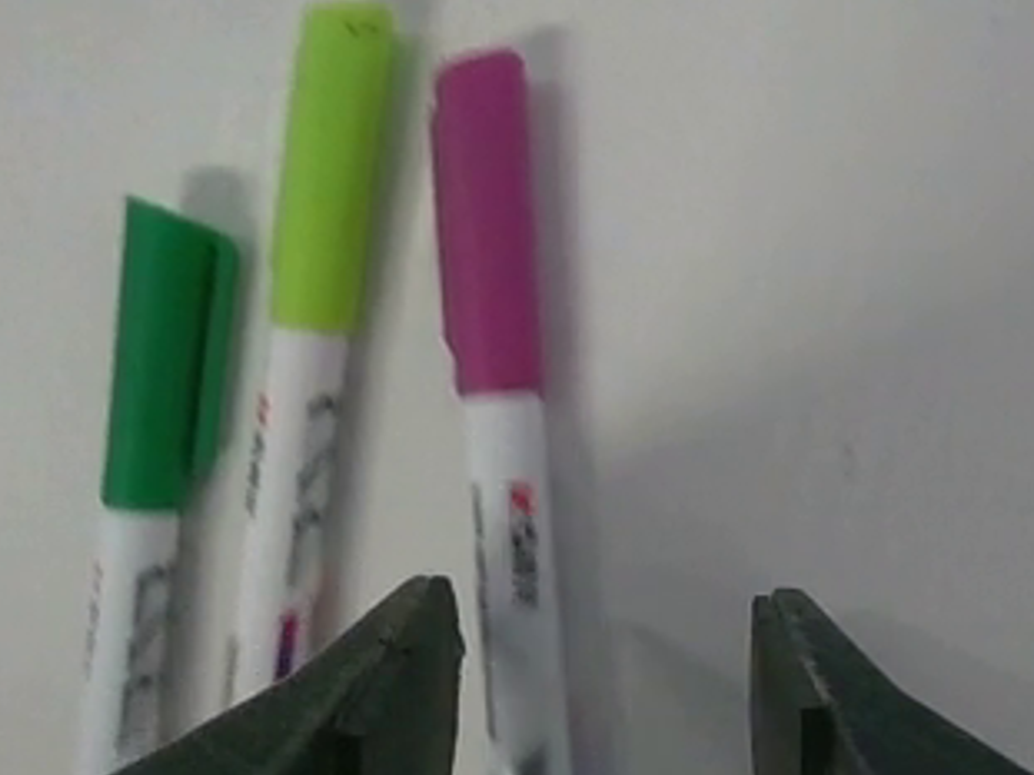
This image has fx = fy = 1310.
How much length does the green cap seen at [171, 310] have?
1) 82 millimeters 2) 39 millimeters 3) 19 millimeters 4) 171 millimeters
2
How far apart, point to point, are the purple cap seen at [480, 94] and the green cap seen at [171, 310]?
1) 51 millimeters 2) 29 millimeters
1
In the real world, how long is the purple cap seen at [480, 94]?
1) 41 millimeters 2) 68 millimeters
1
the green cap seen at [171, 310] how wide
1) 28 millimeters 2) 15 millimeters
2
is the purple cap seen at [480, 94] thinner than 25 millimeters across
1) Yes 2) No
1
